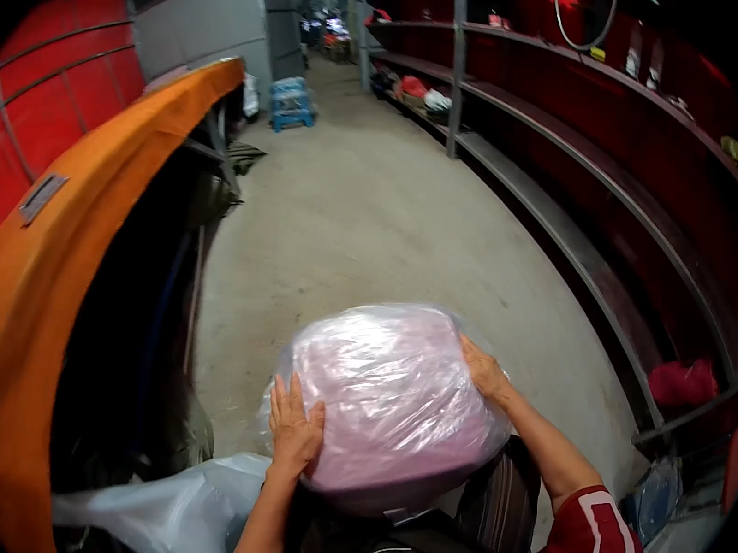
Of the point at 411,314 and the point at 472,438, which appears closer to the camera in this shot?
the point at 472,438

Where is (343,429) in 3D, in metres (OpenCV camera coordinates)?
(-0.034, 0.216, 0.358)

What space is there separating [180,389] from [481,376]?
96.7 cm

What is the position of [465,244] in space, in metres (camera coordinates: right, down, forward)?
(0.466, -0.159, 1.317)

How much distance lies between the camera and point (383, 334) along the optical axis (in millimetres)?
427

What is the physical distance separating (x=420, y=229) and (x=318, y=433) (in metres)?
1.168

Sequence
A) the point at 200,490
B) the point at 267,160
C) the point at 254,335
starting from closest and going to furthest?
the point at 200,490
the point at 254,335
the point at 267,160

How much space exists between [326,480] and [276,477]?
0.073 m

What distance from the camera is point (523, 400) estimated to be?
0.352 m

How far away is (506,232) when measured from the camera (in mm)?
1364

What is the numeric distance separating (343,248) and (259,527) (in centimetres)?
113.3

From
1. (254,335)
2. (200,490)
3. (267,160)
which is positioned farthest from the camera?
(267,160)

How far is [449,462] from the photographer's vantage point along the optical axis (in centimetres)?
32.8

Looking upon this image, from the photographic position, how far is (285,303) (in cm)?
111.7

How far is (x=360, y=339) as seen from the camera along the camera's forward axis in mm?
423

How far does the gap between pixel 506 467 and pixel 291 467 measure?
13.78 inches

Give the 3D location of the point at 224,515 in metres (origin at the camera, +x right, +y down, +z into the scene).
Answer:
(-0.252, 0.417, 0.314)

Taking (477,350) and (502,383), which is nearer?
(502,383)

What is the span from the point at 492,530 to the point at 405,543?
14.9cm

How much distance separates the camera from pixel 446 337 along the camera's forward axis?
0.450 meters

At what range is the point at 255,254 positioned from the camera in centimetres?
127.8

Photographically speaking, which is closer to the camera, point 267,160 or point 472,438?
point 472,438

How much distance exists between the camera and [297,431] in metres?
0.341
